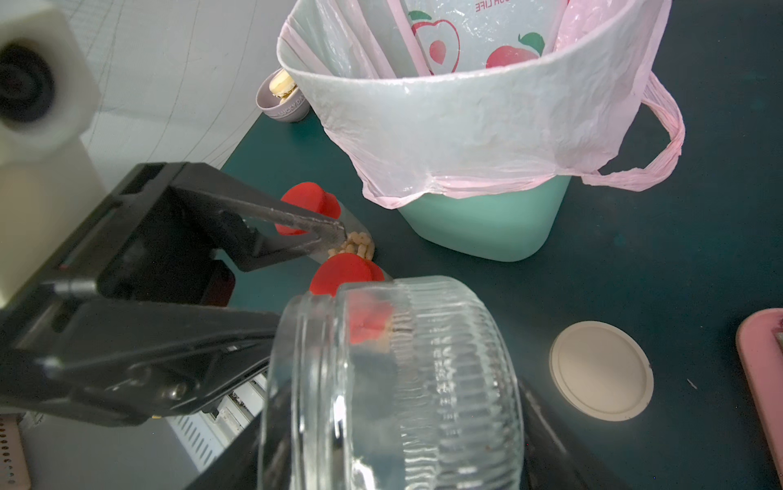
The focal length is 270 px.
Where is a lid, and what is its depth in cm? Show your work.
Location: (599, 364)
Edge pixels: (570, 402), (633, 340)
Size in pixels = sqrt((633 - 570)^2 + (402 - 340)^2) = 88 px
Physical size: about 8.0 cm
Distance = focal length * physical size / size in pixels = 270 * 8.0 / 88 = 24.5 cm
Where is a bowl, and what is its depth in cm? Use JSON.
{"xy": [289, 111], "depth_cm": 56.9}
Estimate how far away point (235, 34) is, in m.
0.640
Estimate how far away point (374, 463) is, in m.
0.065
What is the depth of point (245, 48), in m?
0.664
